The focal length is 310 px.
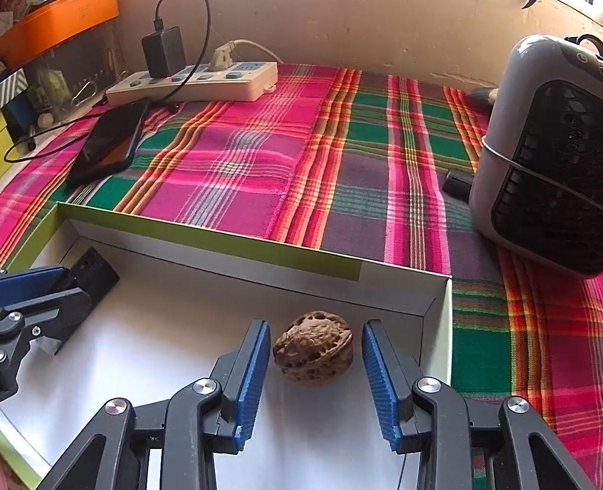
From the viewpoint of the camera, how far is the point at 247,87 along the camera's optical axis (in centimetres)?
29.1

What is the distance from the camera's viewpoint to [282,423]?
110 millimetres

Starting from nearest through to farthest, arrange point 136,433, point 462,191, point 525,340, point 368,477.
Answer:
point 136,433, point 368,477, point 525,340, point 462,191

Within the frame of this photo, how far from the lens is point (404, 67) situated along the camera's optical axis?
14.64 inches

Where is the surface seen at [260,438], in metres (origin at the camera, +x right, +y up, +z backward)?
(-0.017, -0.079, -0.105)

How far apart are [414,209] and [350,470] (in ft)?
0.51

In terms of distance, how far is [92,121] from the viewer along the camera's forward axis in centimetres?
33.2

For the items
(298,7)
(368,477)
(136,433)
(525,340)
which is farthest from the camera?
(298,7)

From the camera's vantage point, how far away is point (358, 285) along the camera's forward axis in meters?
0.13

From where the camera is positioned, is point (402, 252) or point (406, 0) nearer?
point (402, 252)

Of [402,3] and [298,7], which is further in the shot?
[298,7]

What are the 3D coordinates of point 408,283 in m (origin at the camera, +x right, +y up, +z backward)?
(0.045, -0.016, -0.122)

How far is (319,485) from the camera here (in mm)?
92

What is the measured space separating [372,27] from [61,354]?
1.604ft

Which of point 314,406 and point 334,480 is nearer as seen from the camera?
point 334,480

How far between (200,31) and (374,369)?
0.53m

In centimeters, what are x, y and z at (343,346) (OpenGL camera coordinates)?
(1.5, -3.7, -10.5)

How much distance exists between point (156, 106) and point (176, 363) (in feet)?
1.06

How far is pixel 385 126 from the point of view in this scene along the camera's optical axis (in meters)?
0.26

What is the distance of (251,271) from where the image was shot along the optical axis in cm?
14.5

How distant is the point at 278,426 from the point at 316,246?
0.10m

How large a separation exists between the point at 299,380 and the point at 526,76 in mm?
167

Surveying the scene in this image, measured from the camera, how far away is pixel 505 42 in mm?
282
